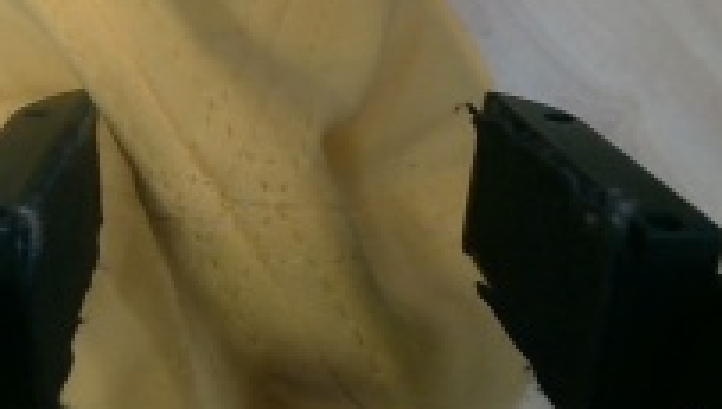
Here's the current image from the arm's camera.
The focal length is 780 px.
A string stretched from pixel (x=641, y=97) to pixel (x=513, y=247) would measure 18.1 centimeters.
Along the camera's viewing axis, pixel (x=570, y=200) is 8.4 centimeters out.
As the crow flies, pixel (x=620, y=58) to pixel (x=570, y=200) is 18.7 centimeters.
